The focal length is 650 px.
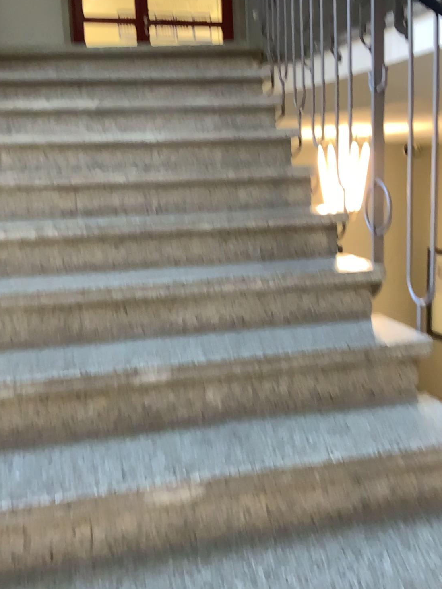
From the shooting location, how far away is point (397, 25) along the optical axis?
2.83 m

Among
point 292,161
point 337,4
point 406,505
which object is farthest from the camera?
point 337,4

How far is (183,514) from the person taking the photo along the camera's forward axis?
4.70 ft

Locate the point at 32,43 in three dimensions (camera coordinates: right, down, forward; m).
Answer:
(-1.02, -1.36, 3.50)

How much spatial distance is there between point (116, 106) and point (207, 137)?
51 cm

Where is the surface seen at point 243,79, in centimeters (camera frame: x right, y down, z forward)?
(11, -109, 325)

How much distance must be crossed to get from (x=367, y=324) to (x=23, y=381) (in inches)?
38.8

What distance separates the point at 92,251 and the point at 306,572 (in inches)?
50.9

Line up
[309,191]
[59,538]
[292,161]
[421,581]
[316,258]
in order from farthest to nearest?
[292,161], [309,191], [316,258], [59,538], [421,581]

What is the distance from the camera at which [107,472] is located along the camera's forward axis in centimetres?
142

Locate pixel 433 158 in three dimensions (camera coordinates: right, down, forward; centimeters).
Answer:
(58, -37, 175)

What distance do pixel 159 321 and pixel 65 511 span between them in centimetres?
69

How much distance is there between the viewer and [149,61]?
3.43 metres

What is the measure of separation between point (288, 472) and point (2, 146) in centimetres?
190

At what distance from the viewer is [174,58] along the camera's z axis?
3457mm

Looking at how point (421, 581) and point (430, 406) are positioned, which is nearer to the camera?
point (421, 581)

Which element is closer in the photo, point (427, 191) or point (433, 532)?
point (433, 532)

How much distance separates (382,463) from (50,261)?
50.6 inches

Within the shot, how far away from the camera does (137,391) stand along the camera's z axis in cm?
166

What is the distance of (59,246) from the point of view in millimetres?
2186

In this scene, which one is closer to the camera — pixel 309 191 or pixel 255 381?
pixel 255 381

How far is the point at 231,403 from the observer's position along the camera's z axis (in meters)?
1.72

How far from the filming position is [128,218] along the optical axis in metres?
2.21
